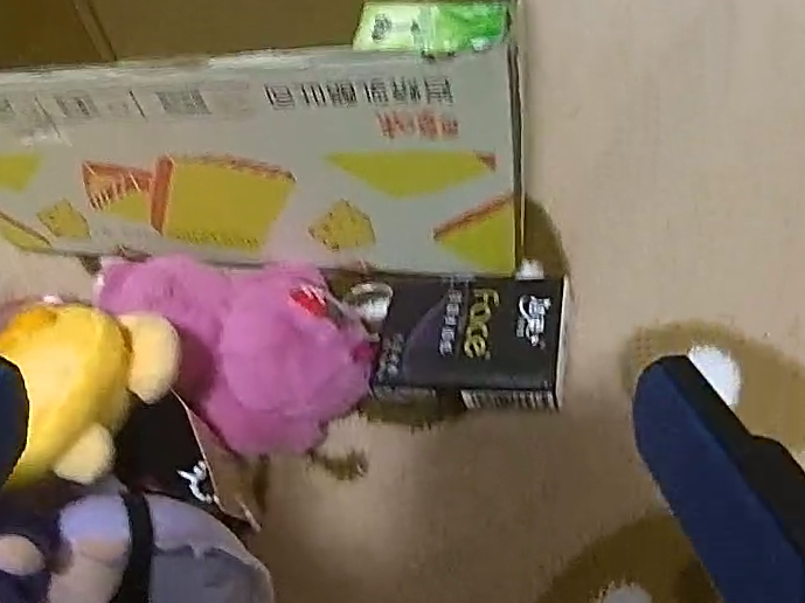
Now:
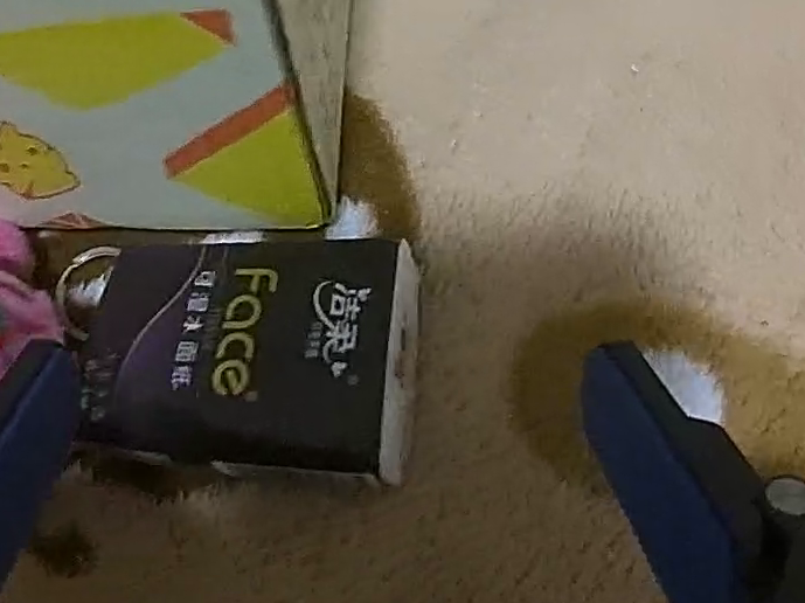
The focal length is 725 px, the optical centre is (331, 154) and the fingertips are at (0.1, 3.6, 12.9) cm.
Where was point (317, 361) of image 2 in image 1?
[523, 337]
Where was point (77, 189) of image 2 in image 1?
[373, 245]
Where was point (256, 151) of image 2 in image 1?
[487, 229]
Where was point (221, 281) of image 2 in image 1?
[464, 297]
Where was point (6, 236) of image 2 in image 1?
[312, 273]
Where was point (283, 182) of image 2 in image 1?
[496, 247]
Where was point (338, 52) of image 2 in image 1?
[522, 171]
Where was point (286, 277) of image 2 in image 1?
[503, 295]
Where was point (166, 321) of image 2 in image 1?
[433, 319]
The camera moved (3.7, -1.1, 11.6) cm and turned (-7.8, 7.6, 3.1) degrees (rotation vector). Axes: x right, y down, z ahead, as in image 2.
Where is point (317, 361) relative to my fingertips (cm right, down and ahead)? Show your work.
Same point in image 1: (523, 337)
Lens distortion: small
Corrected for the turn = (523, 337) rotated by (7.8, -7.6, -3.1) degrees = (426, 224)
Shift in y = 224 − 361 = -137 px
Pixels from centre = 224 − 154 = 70 px
Depth = (focal length × move down − pixels from centre × move ahead) / shift = (725 × (-1.1) − 70 × 11.6) / (-137) = (-797.5 − 812) / (-137) = -1609.5 / (-137) = 11.7 cm
Right of the camera = (x − centre x) × depth / focal length = (317 − 331) × 11.7 / 725 = -0.2 cm
Down from the camera = (y − centre y) × depth / focal length = (361 − 154) × 11.7 / 725 = 3.3 cm
Offset = (right, down, depth) − fingertips = (-0.2, 3.3, 11.7) − (0.1, 3.6, 12.9) = (-0.3, -0.3, -1.2) cm
Between the fingers? yes
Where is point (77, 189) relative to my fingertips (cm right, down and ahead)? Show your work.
Same point in image 1: (373, 245)
Lens distortion: small
Corrected for the turn = (373, 245) rotated by (7.8, -7.6, -3.1) degrees = (279, 146)
Shift in x = 279 − 77 = 202 px
Pixels from centre = 279 − 331 = -52 px
Depth = (focal length × move right − pixels from centre × move ahead) / shift = (725 × 3.7 − (-52) × 11.6) / 202 = (2682.5 − (-603.2)) / 202 = 3285.7 / 202 = 16.3 cm
Right of the camera ≈ -5.9 cm
Down from the camera ≈ 0.8 cm
Offset = (right, down, depth) − fingertips = (-5.9, 0.8, 16.3) − (0.1, 3.6, 12.9) = (-6.0, -2.8, 3.4) cm
Between the fingers? no
